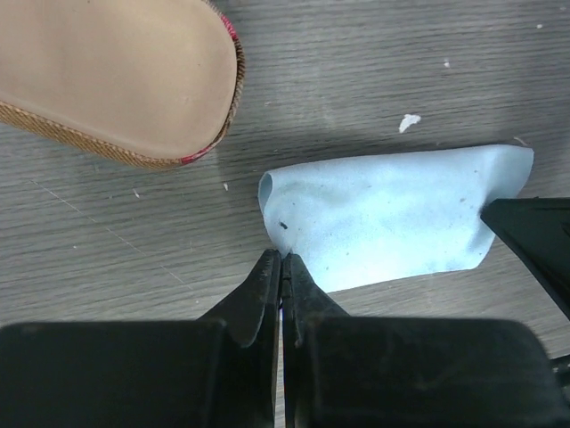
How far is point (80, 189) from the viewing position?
143 millimetres

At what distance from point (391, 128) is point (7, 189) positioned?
0.150m

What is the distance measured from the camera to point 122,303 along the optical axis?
0.169m

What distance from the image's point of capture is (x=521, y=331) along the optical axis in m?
0.034

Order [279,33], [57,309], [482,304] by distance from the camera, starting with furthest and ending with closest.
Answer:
[482,304], [57,309], [279,33]

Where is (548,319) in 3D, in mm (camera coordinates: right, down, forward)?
(180, 72, 259)

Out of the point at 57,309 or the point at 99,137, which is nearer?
the point at 99,137

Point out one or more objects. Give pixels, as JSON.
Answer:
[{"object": "plaid glasses case", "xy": [78, 71]}]

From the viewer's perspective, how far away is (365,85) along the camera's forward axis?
0.154 m

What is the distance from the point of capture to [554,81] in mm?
177

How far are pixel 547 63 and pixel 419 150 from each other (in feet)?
0.227

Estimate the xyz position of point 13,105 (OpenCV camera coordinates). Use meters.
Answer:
(-0.060, -0.024, 0.085)

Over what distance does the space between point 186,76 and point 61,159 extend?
0.060 meters

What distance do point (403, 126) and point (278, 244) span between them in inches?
3.01

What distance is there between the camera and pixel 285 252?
0.480 ft

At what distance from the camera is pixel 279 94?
147mm

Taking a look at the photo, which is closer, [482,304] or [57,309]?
[57,309]

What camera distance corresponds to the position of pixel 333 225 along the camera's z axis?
0.156 meters
